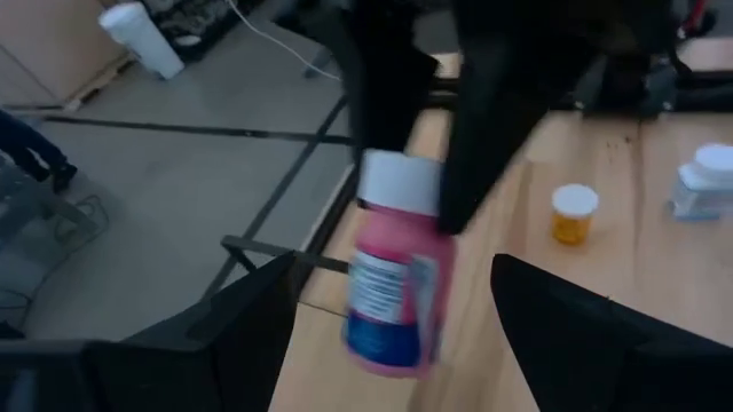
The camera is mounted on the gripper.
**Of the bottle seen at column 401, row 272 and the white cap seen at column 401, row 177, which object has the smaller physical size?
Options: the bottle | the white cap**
the white cap

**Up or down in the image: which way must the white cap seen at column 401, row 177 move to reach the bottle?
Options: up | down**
down

